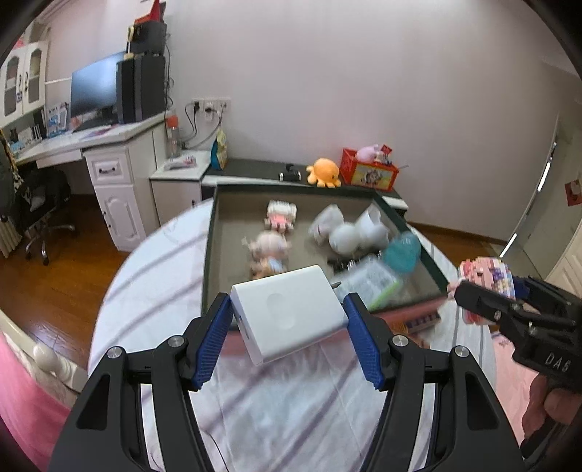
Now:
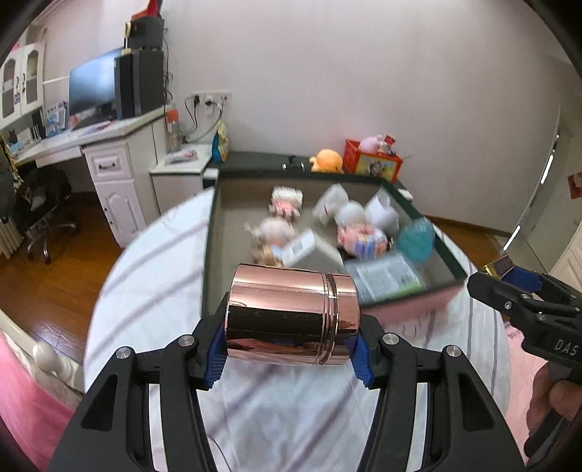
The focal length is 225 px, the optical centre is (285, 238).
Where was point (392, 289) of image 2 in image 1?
[380, 300]
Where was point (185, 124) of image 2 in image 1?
[185, 130]
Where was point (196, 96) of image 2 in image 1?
[196, 103]
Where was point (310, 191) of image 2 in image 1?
[305, 205]
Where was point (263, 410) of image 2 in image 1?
[255, 409]
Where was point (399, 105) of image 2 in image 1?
[396, 114]
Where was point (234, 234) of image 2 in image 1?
[231, 245]
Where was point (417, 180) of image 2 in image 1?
[412, 189]
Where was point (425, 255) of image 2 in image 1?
[411, 267]
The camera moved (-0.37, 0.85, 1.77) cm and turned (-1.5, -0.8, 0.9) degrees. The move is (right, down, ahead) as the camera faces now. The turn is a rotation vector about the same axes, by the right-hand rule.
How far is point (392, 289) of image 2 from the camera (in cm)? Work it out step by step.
Match in image 1: (380, 300)
Lens distortion: too large to triangulate
Estimated depth ≈ 20.3 cm
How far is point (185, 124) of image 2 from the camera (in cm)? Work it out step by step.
Match in image 1: (185, 130)
Lens distortion: too large to triangulate
Estimated depth ≈ 116.2 cm
